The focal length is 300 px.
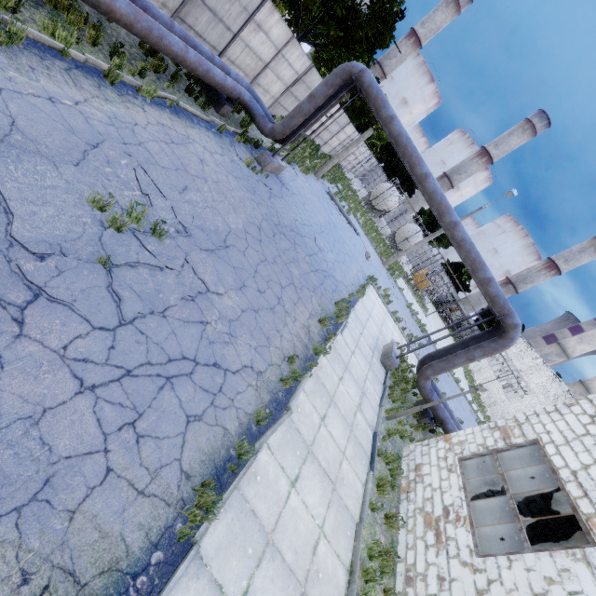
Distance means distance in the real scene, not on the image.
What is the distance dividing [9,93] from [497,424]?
13599 mm

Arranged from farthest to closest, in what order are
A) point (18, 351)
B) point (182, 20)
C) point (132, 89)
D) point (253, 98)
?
point (253, 98)
point (182, 20)
point (132, 89)
point (18, 351)

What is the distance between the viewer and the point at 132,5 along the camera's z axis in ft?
23.4

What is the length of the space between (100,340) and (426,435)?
13764 millimetres

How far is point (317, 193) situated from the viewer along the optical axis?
762 inches

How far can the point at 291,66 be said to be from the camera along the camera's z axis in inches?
651

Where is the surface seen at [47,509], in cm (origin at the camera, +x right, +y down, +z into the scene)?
(-246, 208, 292)

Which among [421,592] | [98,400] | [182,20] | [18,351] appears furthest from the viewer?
[182,20]

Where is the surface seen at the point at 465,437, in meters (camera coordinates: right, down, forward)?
(5.24, 4.37, 9.34)

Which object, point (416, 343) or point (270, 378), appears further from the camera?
point (416, 343)

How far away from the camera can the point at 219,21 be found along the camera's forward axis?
11.8m

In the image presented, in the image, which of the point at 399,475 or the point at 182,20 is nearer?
the point at 399,475

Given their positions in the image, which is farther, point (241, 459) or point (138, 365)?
point (241, 459)

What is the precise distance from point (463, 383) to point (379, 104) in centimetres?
2959

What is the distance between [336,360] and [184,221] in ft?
20.1

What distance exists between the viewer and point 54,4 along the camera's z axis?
674cm

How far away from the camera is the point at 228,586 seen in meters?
3.89

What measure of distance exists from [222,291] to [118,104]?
5.09 meters

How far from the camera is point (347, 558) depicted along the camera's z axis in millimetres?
5832

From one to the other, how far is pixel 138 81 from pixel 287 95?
1283 centimetres

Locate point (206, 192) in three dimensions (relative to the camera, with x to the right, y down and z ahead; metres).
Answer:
(-2.54, -2.93, 8.26)

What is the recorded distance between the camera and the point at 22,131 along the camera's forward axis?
15.4 ft

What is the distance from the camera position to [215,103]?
1178cm
